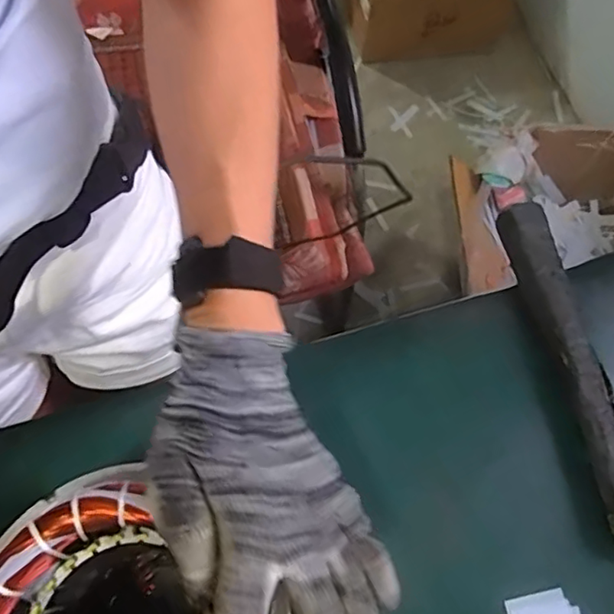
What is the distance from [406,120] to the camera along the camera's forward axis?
4.730ft

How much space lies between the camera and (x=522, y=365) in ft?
1.57

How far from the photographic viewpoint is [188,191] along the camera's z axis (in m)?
0.30

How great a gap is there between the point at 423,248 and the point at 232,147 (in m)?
1.10

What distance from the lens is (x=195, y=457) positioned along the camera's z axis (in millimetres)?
248

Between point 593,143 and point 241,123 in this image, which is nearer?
point 241,123

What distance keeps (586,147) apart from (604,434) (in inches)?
28.08

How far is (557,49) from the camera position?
1.45 meters

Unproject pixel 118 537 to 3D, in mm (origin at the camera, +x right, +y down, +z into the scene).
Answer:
(-92, 112, 284)

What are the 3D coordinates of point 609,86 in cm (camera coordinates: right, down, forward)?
(72.6, -53.0, 135.6)

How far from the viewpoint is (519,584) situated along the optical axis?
16.49 inches

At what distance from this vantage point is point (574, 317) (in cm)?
47.6

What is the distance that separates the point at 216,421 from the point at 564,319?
336 mm

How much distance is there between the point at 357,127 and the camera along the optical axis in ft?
2.37

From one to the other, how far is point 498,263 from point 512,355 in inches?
22.48

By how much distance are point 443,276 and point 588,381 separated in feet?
2.91

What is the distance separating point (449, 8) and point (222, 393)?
149.6cm

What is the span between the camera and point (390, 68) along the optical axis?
4.688 ft

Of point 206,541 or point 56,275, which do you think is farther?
point 56,275

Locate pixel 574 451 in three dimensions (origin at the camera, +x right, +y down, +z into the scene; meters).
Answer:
(0.207, 0.111, 0.445)

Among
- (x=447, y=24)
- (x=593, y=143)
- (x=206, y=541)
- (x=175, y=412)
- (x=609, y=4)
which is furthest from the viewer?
(x=447, y=24)

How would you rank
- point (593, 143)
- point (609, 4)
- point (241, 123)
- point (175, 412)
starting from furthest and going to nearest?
point (609, 4) > point (593, 143) > point (241, 123) > point (175, 412)

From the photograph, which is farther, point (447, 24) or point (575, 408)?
point (447, 24)
